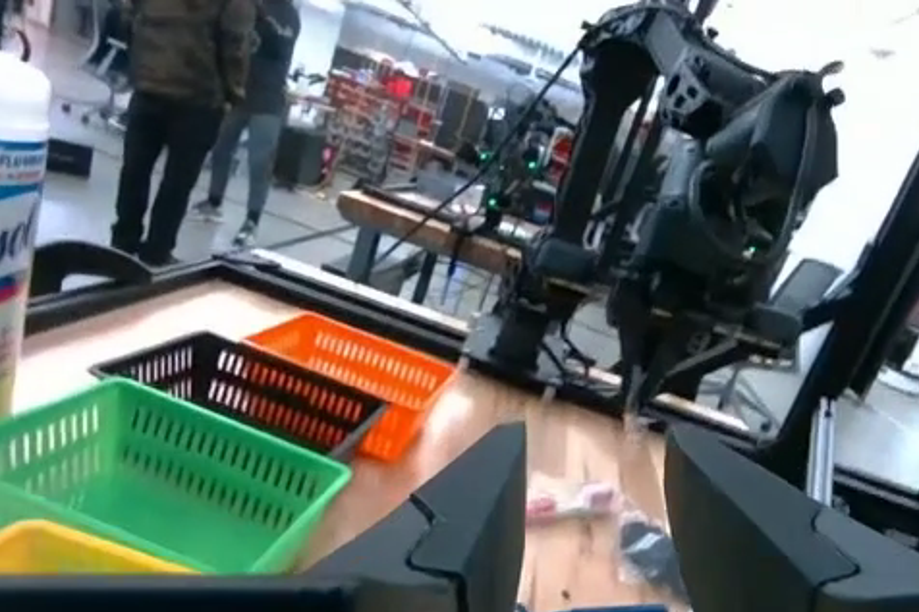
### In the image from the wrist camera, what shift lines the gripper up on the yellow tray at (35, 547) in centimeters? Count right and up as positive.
[-21.3, -10.1]

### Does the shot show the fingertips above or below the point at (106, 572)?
above

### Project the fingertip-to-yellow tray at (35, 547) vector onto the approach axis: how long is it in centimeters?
10.7

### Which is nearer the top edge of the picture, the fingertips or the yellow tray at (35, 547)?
the fingertips

